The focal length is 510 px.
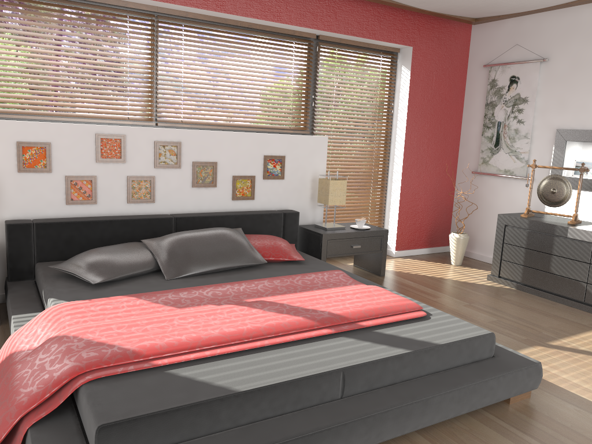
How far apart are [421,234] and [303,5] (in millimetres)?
2614

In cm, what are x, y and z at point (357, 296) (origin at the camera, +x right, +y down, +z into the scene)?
(33, 40, 277)

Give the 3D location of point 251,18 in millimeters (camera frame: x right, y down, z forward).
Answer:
(-353, -1627, 4092)

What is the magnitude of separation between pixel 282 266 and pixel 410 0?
2532 mm

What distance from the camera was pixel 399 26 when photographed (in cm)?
486

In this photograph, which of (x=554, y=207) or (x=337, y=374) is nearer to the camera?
(x=337, y=374)

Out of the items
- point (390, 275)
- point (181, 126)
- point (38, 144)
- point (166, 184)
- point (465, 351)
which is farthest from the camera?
point (390, 275)

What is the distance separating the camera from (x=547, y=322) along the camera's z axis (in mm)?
3595

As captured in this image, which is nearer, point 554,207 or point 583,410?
point 583,410

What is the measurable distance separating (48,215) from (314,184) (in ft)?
7.08

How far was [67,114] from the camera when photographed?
3.69 m

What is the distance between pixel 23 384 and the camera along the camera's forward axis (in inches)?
74.5

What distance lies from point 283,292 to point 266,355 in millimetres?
768

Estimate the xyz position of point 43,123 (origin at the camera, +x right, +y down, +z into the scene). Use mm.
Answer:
(-1662, -648, 3369)

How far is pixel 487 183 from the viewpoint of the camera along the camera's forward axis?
207 inches

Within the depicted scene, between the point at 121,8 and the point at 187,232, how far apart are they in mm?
1783

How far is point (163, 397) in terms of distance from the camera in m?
1.74

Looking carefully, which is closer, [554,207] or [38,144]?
[38,144]

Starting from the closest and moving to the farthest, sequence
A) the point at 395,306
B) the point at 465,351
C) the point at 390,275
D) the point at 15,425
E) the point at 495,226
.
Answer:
the point at 15,425 → the point at 465,351 → the point at 395,306 → the point at 390,275 → the point at 495,226

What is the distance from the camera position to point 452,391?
7.07 ft

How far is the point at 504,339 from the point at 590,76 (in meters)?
2.55

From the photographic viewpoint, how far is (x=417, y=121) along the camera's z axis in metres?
5.19

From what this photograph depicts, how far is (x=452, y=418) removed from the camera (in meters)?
2.28
